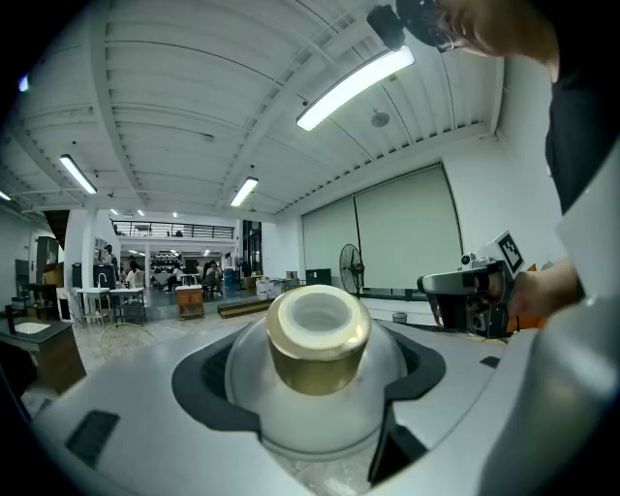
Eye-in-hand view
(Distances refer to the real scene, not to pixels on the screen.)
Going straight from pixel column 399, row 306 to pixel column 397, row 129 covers 2.81 m.
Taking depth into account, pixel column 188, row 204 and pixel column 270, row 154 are 2.92 m apart.
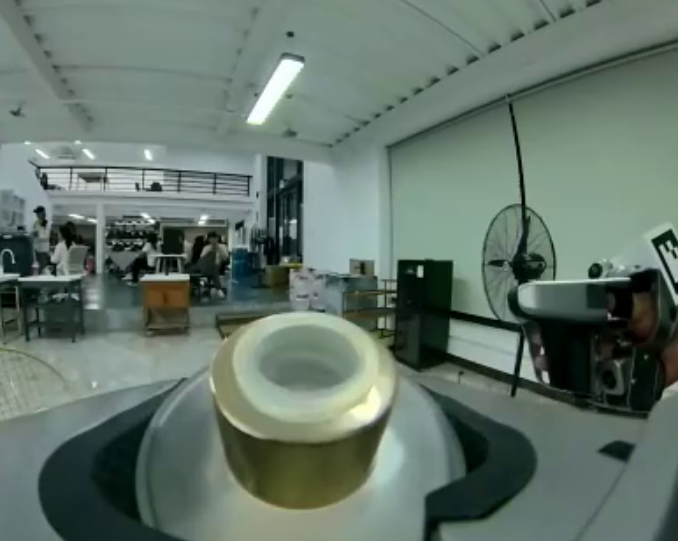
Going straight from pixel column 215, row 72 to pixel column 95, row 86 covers 1.40 m.
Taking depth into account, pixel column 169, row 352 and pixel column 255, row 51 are 3.16 m apart.
